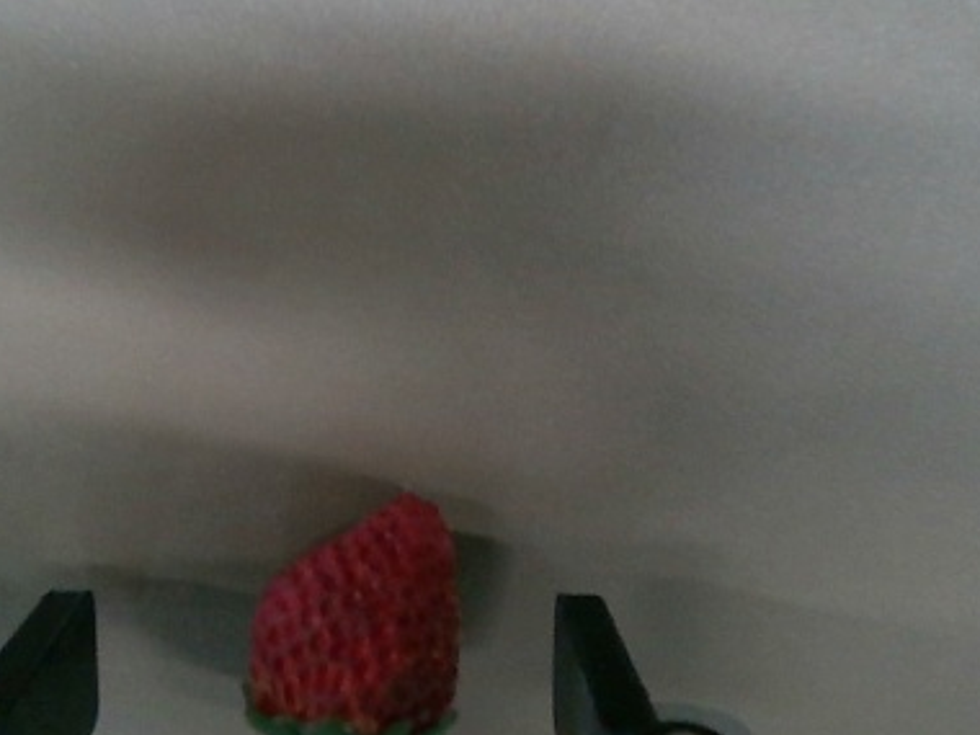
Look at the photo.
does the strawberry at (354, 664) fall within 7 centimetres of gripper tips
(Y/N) Y
